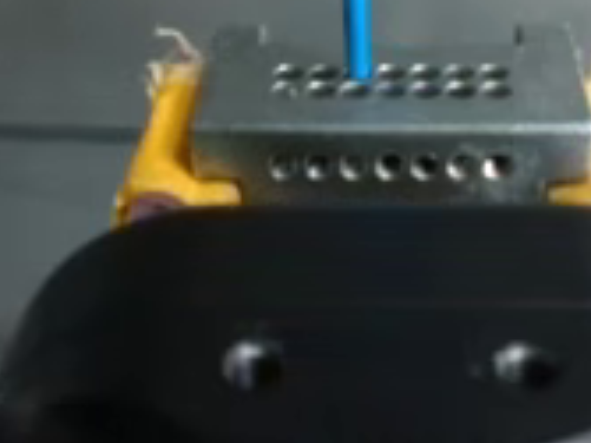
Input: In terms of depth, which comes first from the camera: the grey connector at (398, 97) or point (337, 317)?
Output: The closer one is point (337, 317).
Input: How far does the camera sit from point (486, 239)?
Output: Point (486, 239) sits about 8.9cm away.
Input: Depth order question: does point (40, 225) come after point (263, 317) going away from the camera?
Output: Yes
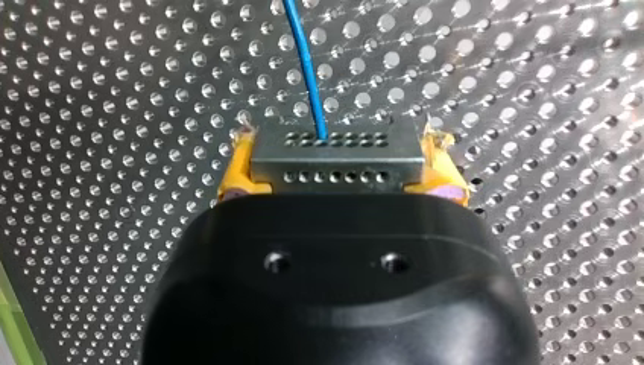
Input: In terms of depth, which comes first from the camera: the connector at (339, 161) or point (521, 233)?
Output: The closer one is the connector at (339, 161).
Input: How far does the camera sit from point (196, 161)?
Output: Point (196, 161) sits about 32.1cm away.
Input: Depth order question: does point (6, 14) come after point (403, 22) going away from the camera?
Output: Yes
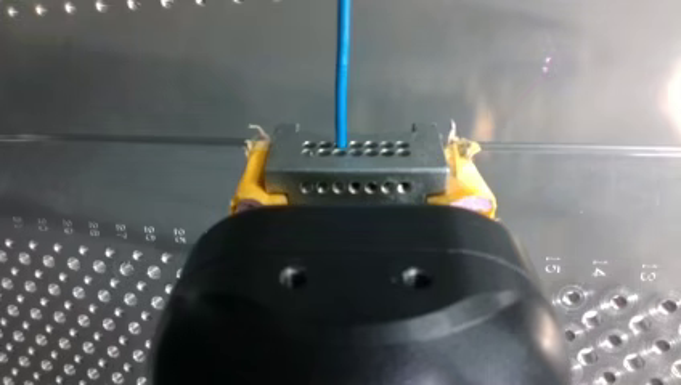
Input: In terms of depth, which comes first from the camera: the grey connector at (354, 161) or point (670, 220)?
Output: The closer one is the grey connector at (354, 161).
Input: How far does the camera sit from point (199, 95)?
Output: Point (199, 95) sits about 25.2cm away.
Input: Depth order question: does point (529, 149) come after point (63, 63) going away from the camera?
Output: No
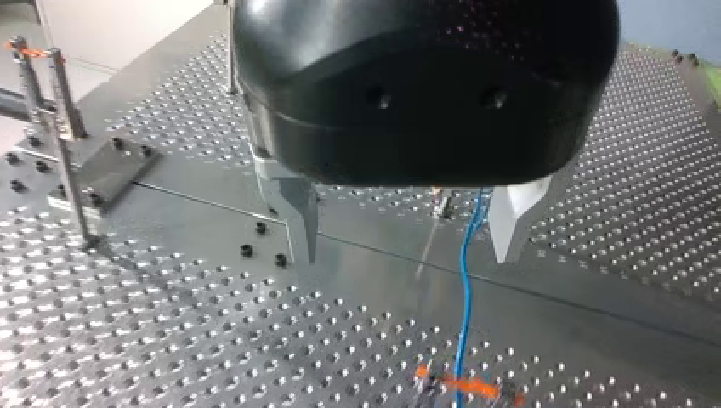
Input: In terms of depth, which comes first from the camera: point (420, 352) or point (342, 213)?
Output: The closer one is point (420, 352).
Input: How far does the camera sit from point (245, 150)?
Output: Point (245, 150) sits about 54.6cm away.
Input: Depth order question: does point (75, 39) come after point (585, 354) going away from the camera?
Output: Yes
